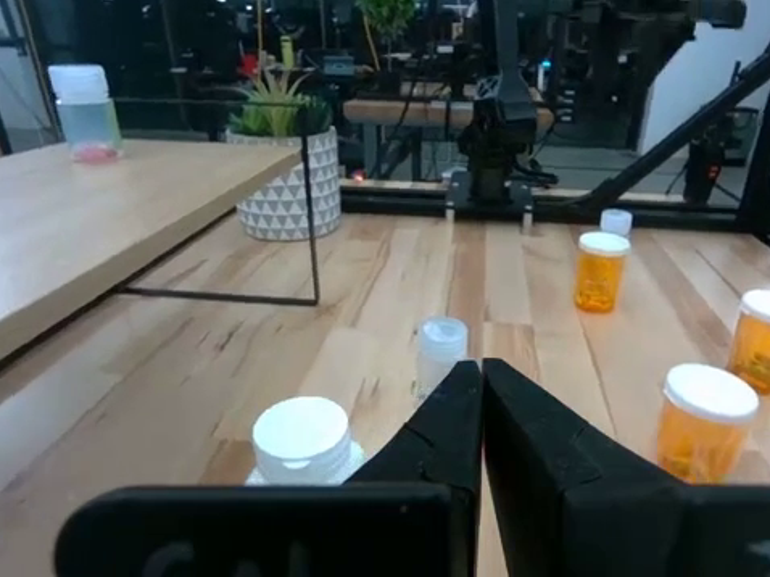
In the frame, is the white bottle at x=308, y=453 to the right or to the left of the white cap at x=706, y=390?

left

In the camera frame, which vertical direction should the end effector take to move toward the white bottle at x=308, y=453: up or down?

down

